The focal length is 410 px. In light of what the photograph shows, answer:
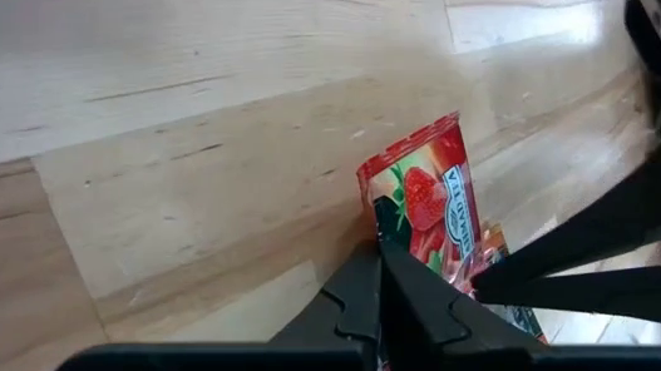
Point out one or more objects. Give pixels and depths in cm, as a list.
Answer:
- red strawberry tea sachet (425,201): 12.7 cm

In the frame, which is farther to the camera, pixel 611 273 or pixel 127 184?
pixel 611 273

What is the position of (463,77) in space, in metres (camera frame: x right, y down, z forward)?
(0.051, -0.042, 0.155)

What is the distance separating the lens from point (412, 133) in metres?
0.136

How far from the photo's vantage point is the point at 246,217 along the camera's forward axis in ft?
0.328

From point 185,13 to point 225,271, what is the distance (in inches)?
2.34

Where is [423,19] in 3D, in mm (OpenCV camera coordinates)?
(33, -58, 142)

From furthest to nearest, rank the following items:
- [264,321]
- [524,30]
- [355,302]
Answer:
[524,30]
[264,321]
[355,302]

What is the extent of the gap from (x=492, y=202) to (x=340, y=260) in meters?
0.082

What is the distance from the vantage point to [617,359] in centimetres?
3.4

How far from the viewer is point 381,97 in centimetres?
12.9

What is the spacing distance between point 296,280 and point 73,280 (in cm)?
5.0

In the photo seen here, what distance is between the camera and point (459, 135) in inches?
5.91

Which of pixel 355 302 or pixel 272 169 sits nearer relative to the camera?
pixel 355 302

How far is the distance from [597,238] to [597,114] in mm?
161

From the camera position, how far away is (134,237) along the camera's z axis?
8.5cm

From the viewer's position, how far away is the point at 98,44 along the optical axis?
0.082 meters

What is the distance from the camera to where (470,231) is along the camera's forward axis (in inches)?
5.65
